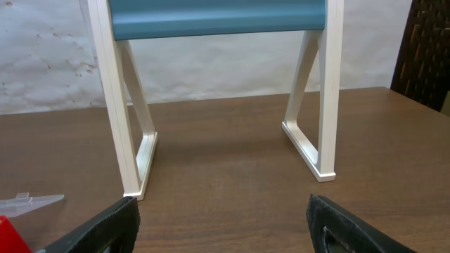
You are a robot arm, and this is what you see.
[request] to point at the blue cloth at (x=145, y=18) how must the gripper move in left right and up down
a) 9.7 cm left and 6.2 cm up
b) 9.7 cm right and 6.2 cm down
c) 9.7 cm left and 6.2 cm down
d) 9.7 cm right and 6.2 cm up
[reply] a
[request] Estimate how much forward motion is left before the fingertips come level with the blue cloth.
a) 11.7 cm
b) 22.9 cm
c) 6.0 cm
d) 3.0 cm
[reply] b
